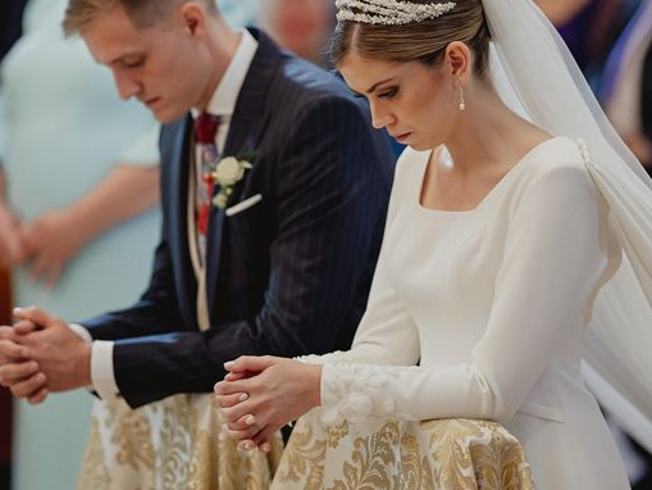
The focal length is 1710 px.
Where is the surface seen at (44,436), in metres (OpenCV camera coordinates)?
(-0.77, 0.52, 4.64)

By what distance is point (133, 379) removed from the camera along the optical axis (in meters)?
3.27

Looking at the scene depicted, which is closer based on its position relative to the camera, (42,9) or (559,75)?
(559,75)

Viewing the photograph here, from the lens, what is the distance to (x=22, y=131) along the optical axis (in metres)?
4.71

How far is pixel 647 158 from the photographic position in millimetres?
5252

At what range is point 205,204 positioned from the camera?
3468 millimetres

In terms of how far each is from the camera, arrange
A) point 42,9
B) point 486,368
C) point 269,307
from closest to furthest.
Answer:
point 486,368, point 269,307, point 42,9

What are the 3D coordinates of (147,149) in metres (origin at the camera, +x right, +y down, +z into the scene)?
(-0.48, -0.26, 4.62)

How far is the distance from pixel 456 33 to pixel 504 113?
164mm

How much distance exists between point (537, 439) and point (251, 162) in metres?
0.87

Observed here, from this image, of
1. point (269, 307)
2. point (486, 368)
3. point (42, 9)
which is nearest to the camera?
point (486, 368)

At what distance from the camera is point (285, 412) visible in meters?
2.71

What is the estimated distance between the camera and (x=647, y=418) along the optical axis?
3.15m

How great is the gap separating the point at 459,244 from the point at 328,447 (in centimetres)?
40

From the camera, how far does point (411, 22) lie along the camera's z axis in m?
2.76

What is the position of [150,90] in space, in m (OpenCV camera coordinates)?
(-0.35, -0.31, 3.44)

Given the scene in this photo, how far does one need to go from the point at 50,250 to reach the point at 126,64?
1305mm

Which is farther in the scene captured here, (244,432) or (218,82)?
(218,82)

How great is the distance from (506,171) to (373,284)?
399 mm

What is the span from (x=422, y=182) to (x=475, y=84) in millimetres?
223

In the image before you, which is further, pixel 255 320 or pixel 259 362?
pixel 255 320

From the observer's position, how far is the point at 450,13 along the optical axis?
9.14 ft

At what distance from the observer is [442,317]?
285cm
